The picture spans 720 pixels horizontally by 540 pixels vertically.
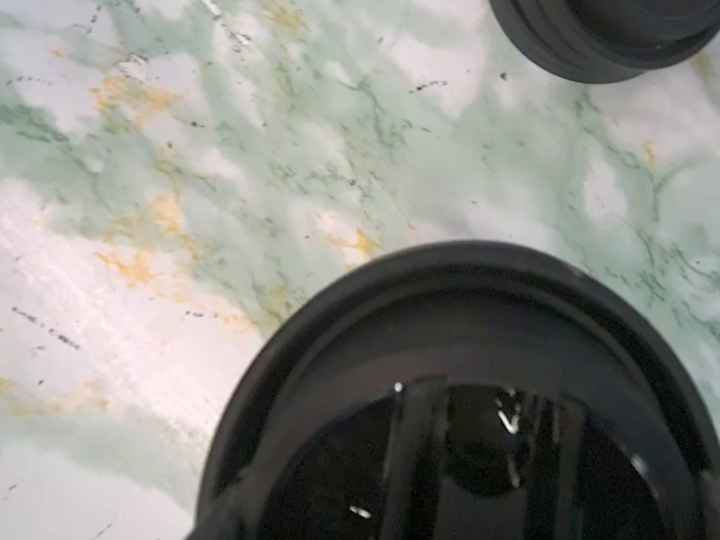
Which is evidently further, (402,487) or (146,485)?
(146,485)

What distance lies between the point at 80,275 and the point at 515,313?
19.6 centimetres

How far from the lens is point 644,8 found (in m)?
0.167

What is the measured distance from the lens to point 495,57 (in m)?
0.222

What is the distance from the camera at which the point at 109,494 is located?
0.247 metres

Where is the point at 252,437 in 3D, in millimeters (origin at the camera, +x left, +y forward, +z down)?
(16, 107, 25)

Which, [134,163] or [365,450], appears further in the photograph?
[134,163]

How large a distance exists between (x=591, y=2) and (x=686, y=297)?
0.383ft

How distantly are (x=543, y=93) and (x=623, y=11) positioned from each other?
5.7 centimetres

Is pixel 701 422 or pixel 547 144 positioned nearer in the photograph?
pixel 701 422

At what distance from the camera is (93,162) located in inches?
9.46

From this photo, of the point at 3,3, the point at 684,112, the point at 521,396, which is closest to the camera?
the point at 521,396

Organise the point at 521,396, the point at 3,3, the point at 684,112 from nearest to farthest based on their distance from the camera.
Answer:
1. the point at 521,396
2. the point at 684,112
3. the point at 3,3

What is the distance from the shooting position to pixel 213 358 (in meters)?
0.240

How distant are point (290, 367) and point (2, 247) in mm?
184

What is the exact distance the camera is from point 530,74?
221 millimetres

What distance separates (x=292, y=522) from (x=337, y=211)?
149 mm

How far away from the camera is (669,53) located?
0.182 m

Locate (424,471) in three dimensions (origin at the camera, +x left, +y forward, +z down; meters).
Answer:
(-0.010, 0.088, 0.026)

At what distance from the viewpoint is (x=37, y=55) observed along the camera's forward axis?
0.788 feet

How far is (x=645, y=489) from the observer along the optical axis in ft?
0.274

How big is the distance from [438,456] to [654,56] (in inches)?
6.27

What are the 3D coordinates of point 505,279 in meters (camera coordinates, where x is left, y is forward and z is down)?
(-0.025, 0.099, 0.001)
